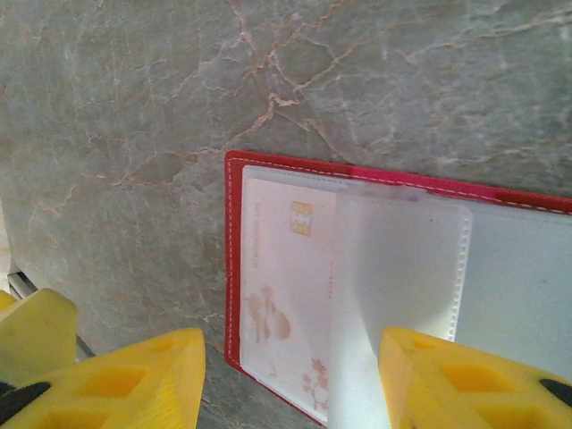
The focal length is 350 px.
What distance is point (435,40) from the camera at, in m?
0.093 meters
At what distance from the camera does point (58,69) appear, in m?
0.253 meters
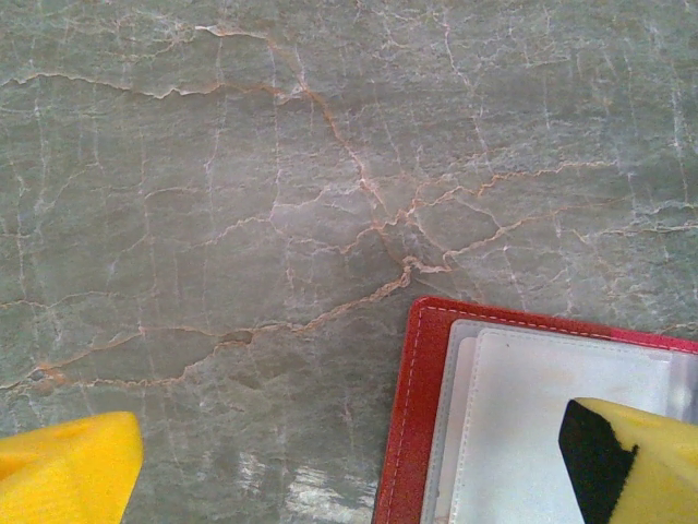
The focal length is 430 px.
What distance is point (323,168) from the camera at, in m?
0.135 meters
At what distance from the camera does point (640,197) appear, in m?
0.127 meters
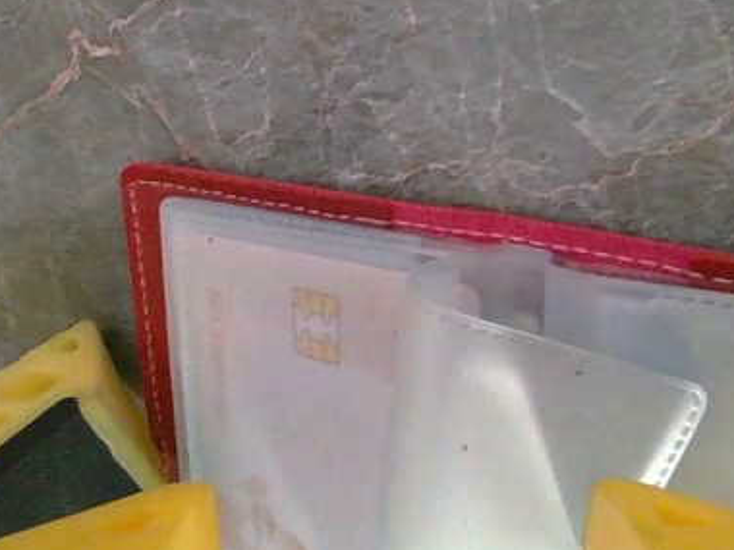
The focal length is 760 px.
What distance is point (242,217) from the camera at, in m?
0.130 meters
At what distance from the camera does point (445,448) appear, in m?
0.113 meters
